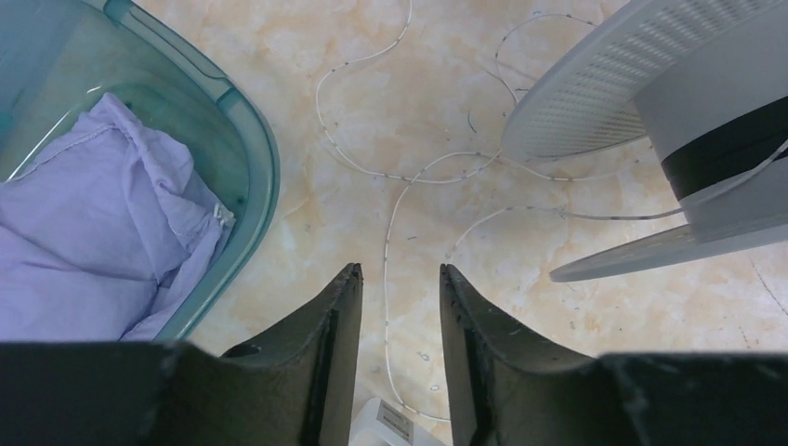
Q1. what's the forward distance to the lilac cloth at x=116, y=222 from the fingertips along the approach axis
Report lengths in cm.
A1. 8.7 cm

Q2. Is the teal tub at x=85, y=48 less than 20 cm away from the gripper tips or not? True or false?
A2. false

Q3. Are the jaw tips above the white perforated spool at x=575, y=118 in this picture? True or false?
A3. false

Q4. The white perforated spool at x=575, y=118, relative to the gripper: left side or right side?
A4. right

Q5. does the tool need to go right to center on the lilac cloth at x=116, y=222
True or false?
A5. false

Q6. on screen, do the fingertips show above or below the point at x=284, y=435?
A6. above

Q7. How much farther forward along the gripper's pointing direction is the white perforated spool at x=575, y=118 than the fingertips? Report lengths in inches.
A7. 2.4 in

